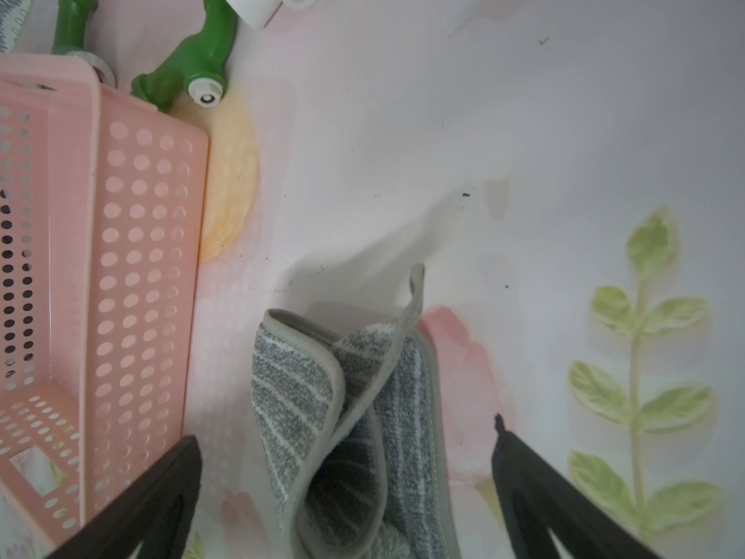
The lateral correction needed for the printed leaf sprig at (x=685, y=501) is to the right.
From the current fingertip position, the green tap at (x=191, y=71) is reached by moving 0.108 m left, 0.110 m up and 0.190 m forward.
Going by the hand-eye camera, the hand must shift toward the green fitting at (x=70, y=28) up.
The side offset from the fingertips to the green fitting at (x=70, y=28) works out to 0.254 m left.
For the fingertips to be even with the green fitting at (x=70, y=28), the arm must advance 0.286 m.
